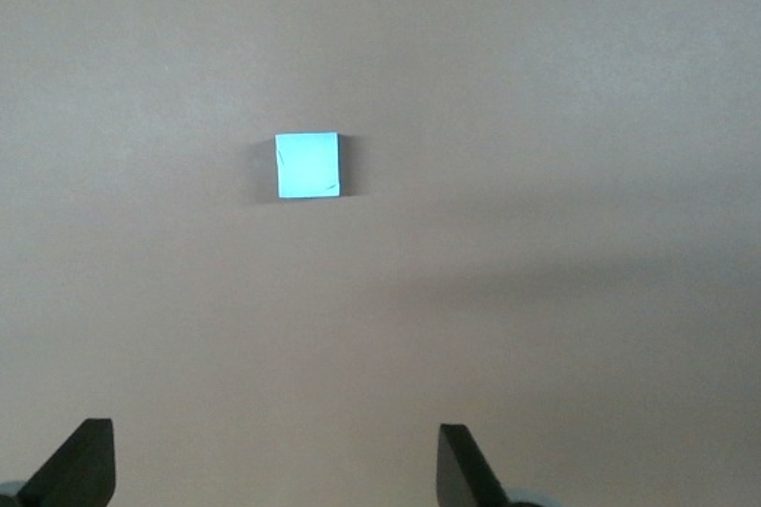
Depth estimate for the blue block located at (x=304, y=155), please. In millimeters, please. 528 millimeters
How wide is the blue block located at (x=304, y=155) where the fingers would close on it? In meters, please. 0.059 meters
